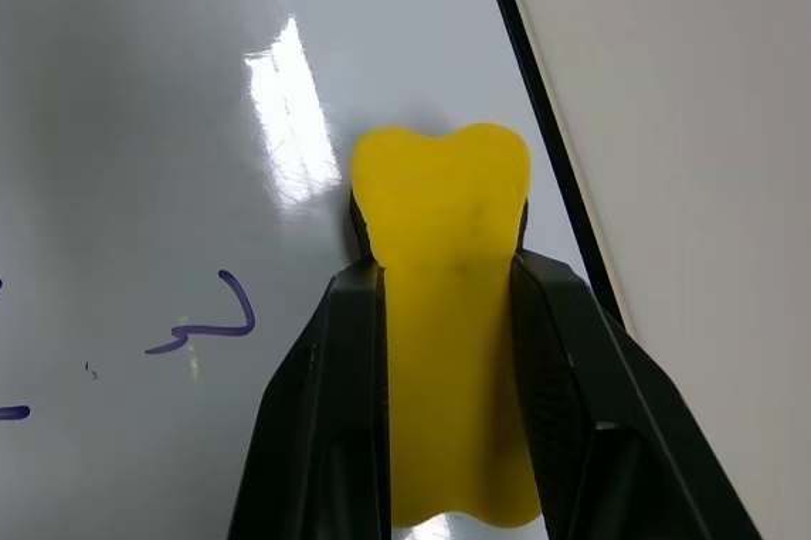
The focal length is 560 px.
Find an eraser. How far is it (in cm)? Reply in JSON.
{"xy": [445, 311], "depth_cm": 9.3}
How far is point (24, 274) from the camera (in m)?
0.106
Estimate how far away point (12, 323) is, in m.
0.104
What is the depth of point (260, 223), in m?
0.113
